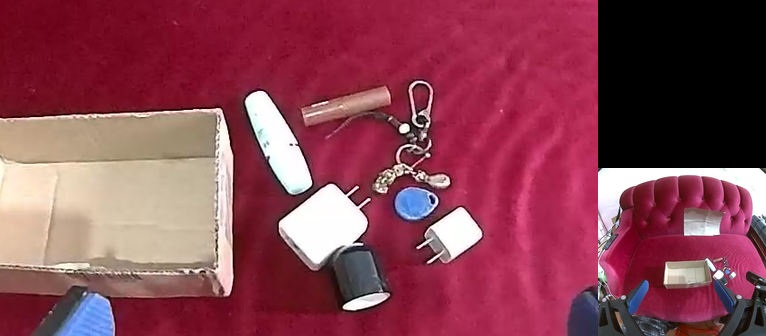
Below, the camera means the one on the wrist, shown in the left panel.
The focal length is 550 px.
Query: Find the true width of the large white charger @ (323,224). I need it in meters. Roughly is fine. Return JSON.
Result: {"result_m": 0.06}
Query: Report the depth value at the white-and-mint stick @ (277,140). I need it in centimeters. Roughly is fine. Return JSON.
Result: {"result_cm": 42}
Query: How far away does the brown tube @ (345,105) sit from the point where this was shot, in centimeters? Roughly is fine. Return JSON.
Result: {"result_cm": 45}
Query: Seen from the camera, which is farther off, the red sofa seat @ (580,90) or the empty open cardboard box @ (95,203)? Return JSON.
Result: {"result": "red sofa seat"}
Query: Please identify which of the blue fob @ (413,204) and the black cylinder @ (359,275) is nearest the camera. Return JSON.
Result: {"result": "black cylinder"}
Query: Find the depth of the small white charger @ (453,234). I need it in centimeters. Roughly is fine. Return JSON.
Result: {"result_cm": 39}
